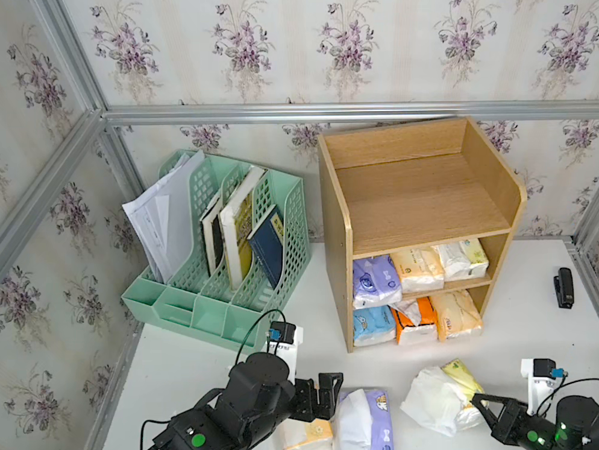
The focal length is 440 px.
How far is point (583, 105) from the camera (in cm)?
97.5
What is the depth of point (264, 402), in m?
0.544
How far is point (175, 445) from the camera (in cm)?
50.4
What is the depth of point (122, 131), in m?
1.004
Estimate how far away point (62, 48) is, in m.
0.834
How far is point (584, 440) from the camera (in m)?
0.563
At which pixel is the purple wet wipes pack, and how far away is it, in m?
(376, 281), 0.853 m
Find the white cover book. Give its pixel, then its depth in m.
(212, 222), 0.974 m
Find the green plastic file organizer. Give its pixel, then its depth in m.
(251, 259), 1.029 m
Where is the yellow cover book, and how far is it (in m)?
(237, 216), 0.916 m
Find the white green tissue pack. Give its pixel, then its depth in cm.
(462, 259), 88.7 cm
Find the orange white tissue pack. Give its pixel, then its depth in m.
(415, 321), 0.925 m
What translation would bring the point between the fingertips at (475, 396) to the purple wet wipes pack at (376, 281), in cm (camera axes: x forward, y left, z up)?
7.7, 17.2, 20.3
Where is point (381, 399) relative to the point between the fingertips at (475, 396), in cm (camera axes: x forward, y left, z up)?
9.6, 16.2, -3.1
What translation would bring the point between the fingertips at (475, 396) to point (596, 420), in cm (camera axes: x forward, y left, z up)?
-19.9, -10.6, 2.0
